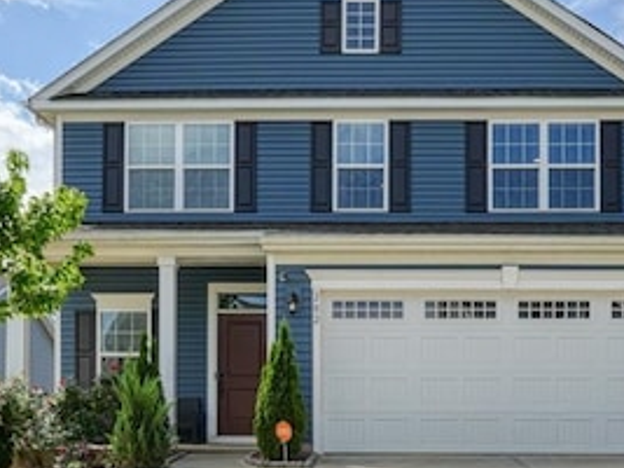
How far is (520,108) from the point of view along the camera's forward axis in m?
14.1

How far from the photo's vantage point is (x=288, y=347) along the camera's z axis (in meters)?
11.6

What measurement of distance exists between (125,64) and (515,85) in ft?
21.8

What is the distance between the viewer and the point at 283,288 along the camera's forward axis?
489 inches

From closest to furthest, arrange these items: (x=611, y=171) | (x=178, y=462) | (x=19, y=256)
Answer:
(x=19, y=256), (x=178, y=462), (x=611, y=171)

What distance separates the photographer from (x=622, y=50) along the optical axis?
46.7 feet

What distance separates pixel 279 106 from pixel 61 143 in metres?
3.73

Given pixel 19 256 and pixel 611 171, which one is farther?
pixel 611 171

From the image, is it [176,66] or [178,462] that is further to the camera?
[176,66]

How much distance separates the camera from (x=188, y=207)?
14485 millimetres

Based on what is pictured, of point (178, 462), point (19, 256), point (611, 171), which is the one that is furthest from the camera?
point (611, 171)

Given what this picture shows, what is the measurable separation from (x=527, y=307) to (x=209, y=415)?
17.5ft

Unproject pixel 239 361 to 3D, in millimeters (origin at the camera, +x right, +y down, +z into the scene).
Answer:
(-1157, 2076, 13989)

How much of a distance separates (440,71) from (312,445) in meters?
6.66

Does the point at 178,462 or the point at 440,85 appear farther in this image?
the point at 440,85

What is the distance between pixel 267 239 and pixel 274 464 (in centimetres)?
314

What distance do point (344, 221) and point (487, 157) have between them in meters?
2.58

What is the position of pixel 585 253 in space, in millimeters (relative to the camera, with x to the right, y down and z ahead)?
(3925, 283, 12084)

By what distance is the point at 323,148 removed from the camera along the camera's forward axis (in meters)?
14.4

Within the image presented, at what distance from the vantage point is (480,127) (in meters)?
14.2

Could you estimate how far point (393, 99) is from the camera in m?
14.3

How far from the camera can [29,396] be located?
38.4 feet

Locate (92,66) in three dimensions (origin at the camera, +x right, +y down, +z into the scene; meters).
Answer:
(-3.67, -2.80, 14.92)
